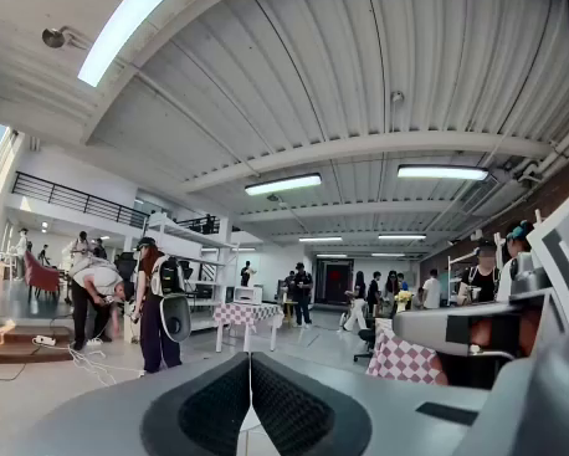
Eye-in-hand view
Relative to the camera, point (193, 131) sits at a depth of 2.15 meters.
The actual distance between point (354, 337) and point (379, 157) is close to 3.74 meters.
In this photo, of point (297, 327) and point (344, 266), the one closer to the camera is point (297, 327).
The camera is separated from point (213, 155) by 2.68 meters.
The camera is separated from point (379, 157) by 2.58 meters.
